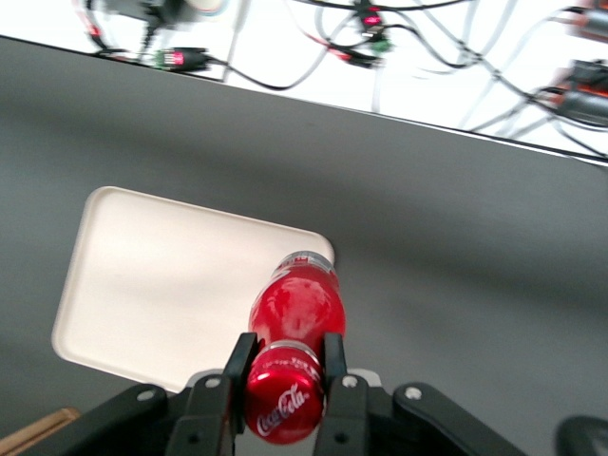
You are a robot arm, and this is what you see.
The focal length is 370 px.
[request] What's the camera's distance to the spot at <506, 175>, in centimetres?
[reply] approximately 50.1 cm
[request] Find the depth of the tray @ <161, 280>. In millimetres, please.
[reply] approximately 537 mm
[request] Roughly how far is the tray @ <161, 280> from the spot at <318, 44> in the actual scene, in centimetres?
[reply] approximately 42.2 cm
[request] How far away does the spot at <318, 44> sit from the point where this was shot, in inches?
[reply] approximately 21.4 in
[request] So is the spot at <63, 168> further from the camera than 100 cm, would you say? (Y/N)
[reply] N
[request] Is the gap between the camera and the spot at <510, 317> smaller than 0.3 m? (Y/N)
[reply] N
